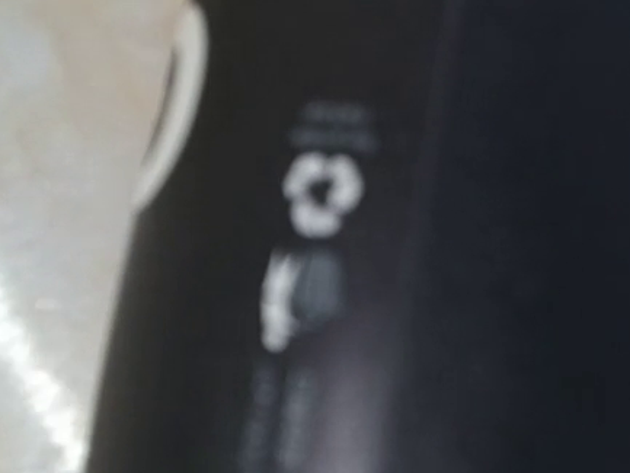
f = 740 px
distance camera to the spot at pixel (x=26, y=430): 0.121 metres
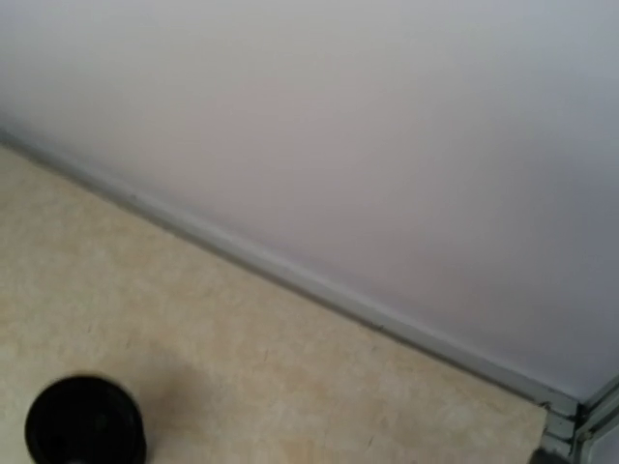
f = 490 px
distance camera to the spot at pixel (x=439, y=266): 0.495 metres
